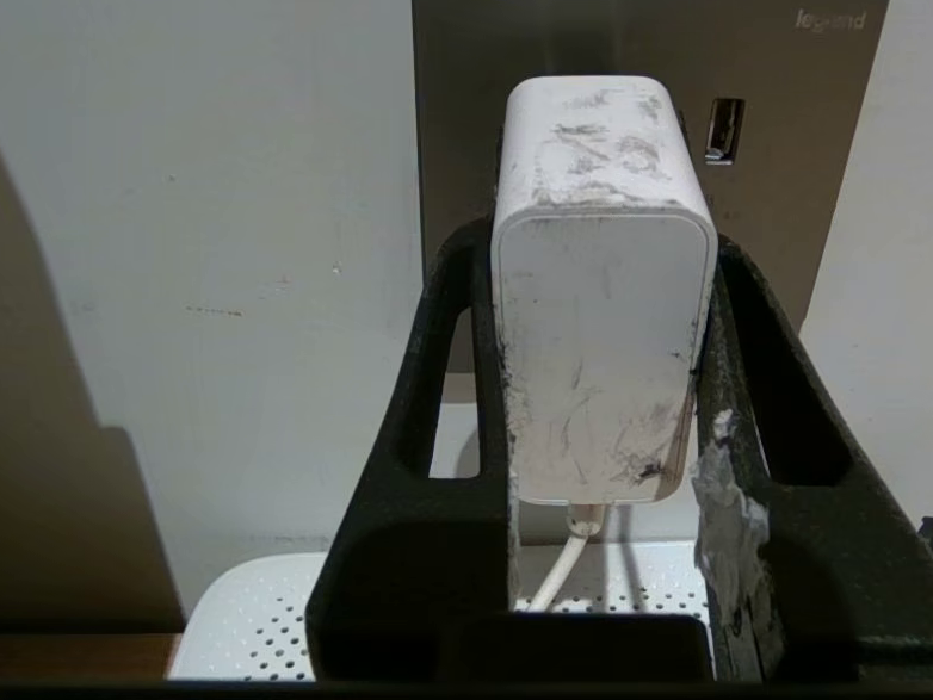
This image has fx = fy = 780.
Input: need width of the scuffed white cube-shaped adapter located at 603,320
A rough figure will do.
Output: around 1 inch
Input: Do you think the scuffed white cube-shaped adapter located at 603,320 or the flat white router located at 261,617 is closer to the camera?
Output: the scuffed white cube-shaped adapter
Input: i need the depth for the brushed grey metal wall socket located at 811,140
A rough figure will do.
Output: around 6 inches
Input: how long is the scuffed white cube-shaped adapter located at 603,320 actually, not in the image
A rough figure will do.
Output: around 3 inches
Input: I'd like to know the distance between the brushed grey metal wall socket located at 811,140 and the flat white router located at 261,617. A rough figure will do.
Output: around 7 inches
